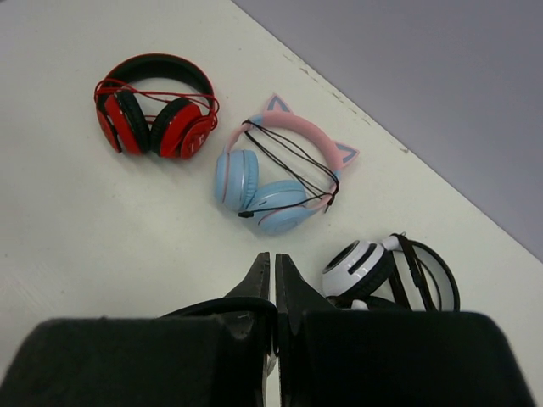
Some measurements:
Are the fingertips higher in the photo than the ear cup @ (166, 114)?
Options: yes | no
no

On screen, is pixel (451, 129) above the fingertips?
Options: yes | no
yes

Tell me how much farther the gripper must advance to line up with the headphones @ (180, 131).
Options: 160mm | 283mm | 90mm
283mm

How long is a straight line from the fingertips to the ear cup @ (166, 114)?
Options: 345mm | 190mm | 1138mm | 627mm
345mm

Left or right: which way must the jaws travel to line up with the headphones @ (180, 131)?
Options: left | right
left

